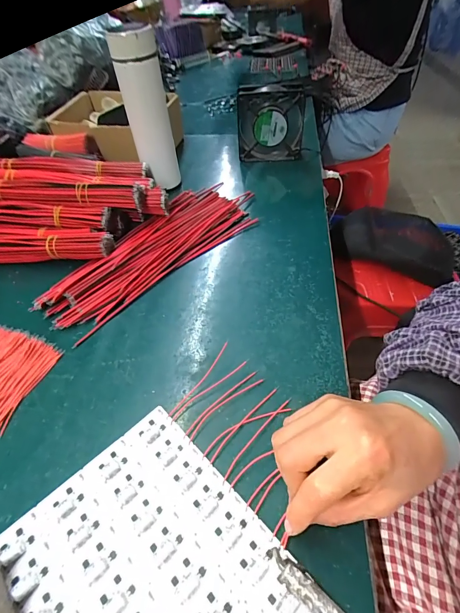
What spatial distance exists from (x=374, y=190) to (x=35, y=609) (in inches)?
64.82

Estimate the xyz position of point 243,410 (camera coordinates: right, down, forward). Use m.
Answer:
(0.013, 0.096, 0.305)

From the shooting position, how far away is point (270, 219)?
521 mm

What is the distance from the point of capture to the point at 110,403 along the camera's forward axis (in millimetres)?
322

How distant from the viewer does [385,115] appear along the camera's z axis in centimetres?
109.6

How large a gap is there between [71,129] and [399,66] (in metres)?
0.947

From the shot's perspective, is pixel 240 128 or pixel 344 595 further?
pixel 240 128

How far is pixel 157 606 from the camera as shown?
215mm

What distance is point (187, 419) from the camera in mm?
303

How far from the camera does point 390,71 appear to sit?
3.231 feet

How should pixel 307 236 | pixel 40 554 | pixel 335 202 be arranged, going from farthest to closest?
1. pixel 335 202
2. pixel 307 236
3. pixel 40 554

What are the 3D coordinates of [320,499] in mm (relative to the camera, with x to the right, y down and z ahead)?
(55, 118, 202)

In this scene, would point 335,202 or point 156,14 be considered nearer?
point 335,202

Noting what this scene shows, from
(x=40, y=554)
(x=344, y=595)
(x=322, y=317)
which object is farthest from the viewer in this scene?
(x=322, y=317)

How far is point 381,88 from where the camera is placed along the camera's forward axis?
1.018 metres

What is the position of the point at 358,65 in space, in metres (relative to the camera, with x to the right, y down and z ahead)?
(0.389, -0.732, 1.004)

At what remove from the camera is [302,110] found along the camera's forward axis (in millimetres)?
573

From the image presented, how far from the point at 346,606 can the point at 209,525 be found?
9.9 cm

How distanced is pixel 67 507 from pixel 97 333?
180mm

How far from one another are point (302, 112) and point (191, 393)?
51.9 centimetres

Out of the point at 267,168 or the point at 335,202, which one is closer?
the point at 267,168

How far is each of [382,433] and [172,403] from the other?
0.607ft

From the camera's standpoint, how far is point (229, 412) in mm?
305
